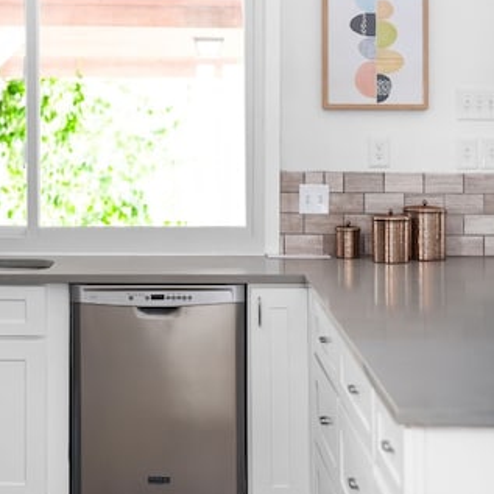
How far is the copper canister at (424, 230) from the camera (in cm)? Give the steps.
Opposite edges: (424, 200), (424, 261)
Real span ≈ 21.2 cm
Apparent span = 261 − 200 = 61 px
Focal length ≈ 1310 px
Distance = focal length × real span ÷ apparent span = 1310 × 21.2 ÷ 61 = 455.3 cm
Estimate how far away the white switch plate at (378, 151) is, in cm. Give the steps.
Opposite edges: (379, 137), (379, 169)
Real span ≈ 11.2 cm
Apparent span = 169 − 137 = 32 px
Distance = focal length × real span ÷ apparent span = 1310 × 11.2 ÷ 32 = 458.5 cm
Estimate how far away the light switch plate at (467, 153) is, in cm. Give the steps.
Opposite edges: (467, 139), (467, 171)
Real span ≈ 11.4 cm
Apparent span = 171 − 139 = 32 px
Distance = focal length × real span ÷ apparent span = 1310 × 11.4 ÷ 32 = 466.7 cm
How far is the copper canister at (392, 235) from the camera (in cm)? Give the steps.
Opposite edges: (390, 211), (390, 264)
Real span ≈ 18.3 cm
Apparent span = 264 − 211 = 53 px
Distance = focal length × real span ÷ apparent span = 1310 × 18.3 ÷ 53 = 452.3 cm
